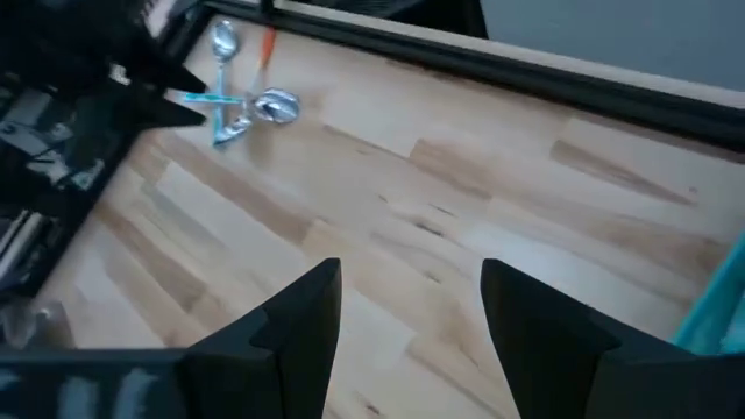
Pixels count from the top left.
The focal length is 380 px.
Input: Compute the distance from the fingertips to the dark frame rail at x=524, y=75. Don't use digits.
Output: eleven inches
